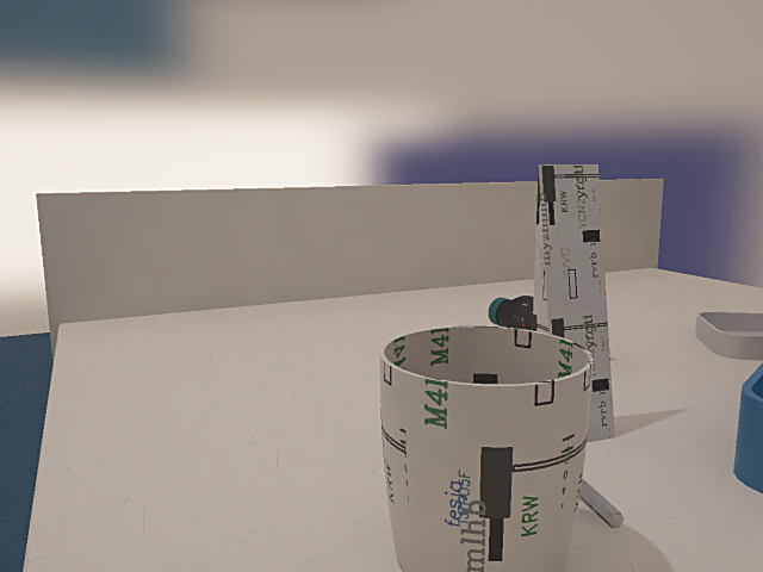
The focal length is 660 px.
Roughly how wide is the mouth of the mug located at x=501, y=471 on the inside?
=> approximately 88 mm
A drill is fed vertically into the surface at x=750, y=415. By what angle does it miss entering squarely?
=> approximately 90°
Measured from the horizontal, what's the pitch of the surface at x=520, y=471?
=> approximately 88°
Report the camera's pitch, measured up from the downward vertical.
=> approximately 79°
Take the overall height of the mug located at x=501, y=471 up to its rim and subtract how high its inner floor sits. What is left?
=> approximately 89 mm
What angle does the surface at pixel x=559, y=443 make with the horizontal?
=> approximately 88°
